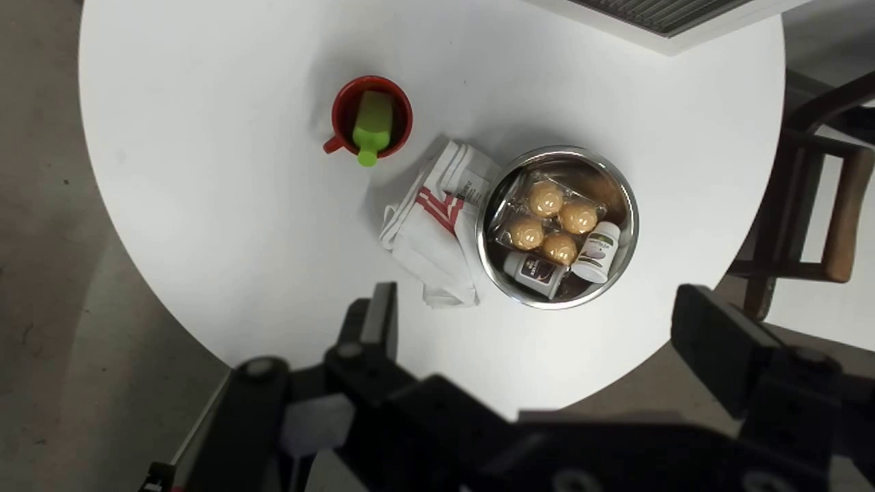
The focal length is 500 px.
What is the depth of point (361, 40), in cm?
62.1
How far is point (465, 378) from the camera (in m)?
0.71
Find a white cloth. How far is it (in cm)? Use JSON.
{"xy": [431, 254], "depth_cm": 65.2}
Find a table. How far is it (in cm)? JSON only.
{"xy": [225, 204], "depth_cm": 63.2}
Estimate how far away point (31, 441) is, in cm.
137.7
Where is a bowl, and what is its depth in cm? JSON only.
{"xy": [607, 181], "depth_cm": 60.5}
